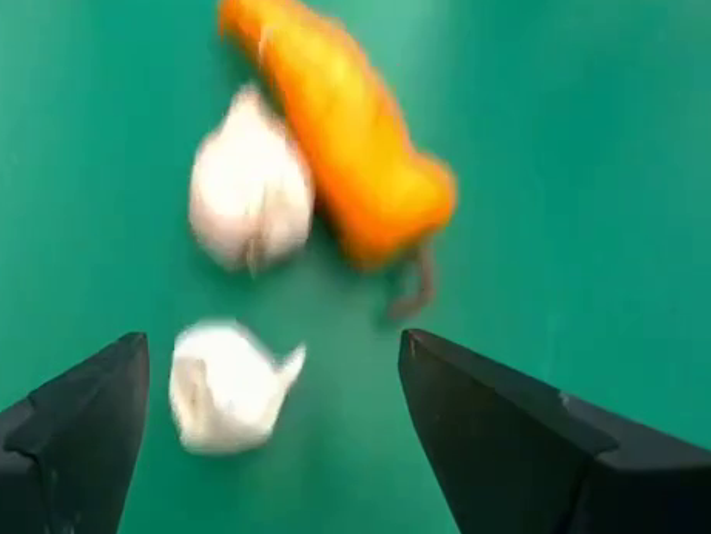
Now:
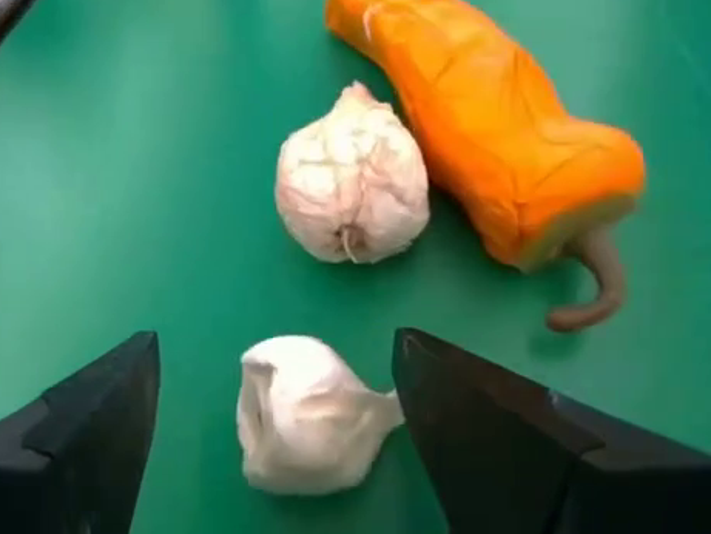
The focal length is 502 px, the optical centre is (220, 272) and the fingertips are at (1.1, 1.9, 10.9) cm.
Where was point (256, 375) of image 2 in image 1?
[192, 365]
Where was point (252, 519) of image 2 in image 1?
[182, 473]
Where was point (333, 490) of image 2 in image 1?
[249, 449]
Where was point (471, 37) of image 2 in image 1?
[349, 79]
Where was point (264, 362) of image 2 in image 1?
[199, 357]
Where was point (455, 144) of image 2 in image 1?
[335, 172]
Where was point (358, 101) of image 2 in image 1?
[258, 114]
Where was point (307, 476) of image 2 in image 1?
[235, 446]
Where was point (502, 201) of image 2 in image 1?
[366, 224]
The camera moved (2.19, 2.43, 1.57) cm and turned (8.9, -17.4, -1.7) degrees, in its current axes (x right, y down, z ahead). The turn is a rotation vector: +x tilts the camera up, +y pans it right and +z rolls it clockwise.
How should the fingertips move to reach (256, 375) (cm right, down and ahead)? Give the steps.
Match in image 1: (192, 365)
Lens distortion: small
Corrected for the turn = (192, 365) rotated by (-8.9, 17.4, 1.7) degrees = (345, 455)
Parallax in x = 345 − 256 = 89 px
Pixels from centre = 345 − 220 = 125 px
Depth = (focal length × move right − pixels from centre × move ahead) / parallax = (502 × 2.19 − 125 × 1.57) / 89 = (1099.38 − 196.25) / 89 = 903.13 / 89 = 10.1 cm
Right of the camera = (x − centre x) × depth / focal length = (256 − 220) × 10.1 / 502 = 0.7 cm
Down from the camera = (y − centre y) × depth / focal length = (375 − 272) × 10.1 / 502 = 2.1 cm
From the fingertips = (right, down, depth) − fingertips = (0.7, 2.1, 10.1) − (1.1, 1.9, 10.9) = (-0.4, 0.2, -0.8) cm
Would closing now pinch that exact spot? yes
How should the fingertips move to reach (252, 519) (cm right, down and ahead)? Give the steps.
Match in image 1: (182, 473)
Lens distortion: small
Corrected for the turn = (182, 473) rotated by (-8.9, 17.4, 1.7) degrees = (332, 578)
Parallax in x = 332 − 252 = 80 px
Pixels from centre = 332 − 220 = 112 px
Depth = (focal length × move right − pixels from centre × move ahead) / parallax = (502 × 2.19 − 112 × 1.57) / 80 = (1099.38 − 175.84) / 80 = 923.54 / 80 = 11.5 cm
Right of the camera = (x − centre x) × depth / focal length = (252 − 220) × 11.5 / 502 = 0.7 cm
Down from the camera = (y − centre y) × depth / focal length = (519 − 272) × 11.5 / 502 = 5.7 cm
From the fingertips = (right, down, depth) − fingertips = (0.7, 5.7, 11.5) − (1.1, 1.9, 10.9) = (-0.4, 3.8, 0.6) cm
Would closing now pinch that exact spot? no
